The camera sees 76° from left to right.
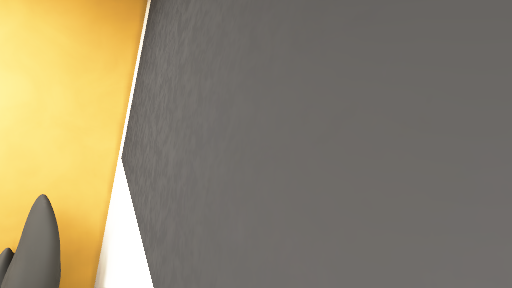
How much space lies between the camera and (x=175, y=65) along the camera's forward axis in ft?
3.395

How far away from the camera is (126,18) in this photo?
2.036 m

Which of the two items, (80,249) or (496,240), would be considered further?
(80,249)

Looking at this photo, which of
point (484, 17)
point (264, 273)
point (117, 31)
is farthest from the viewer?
point (117, 31)

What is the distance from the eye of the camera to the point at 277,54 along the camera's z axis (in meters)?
0.463

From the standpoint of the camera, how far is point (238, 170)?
0.519 meters

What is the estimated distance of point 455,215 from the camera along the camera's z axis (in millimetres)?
217

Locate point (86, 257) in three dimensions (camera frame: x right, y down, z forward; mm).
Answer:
(-1179, 789, 2272)

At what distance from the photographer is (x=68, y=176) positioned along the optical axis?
2104mm

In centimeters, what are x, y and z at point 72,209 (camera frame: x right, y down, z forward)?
(-121.3, 43.3, 216.0)

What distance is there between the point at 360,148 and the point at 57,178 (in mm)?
2249

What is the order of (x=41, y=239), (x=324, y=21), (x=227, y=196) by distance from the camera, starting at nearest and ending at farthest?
(x=324, y=21) < (x=227, y=196) < (x=41, y=239)

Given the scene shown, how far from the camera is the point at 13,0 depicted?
5.849 feet

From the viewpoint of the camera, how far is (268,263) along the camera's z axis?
40.5cm

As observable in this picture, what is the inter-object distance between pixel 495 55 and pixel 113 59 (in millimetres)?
2179

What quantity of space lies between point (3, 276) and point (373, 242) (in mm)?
2341

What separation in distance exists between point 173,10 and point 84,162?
1373mm

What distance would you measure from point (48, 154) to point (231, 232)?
1967 mm

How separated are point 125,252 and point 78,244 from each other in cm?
108.2

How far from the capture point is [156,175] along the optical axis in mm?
1039

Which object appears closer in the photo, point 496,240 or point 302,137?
point 496,240

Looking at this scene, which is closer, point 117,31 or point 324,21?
point 324,21

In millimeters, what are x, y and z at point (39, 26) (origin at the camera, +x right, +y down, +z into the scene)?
(-1232, -668, 1858)
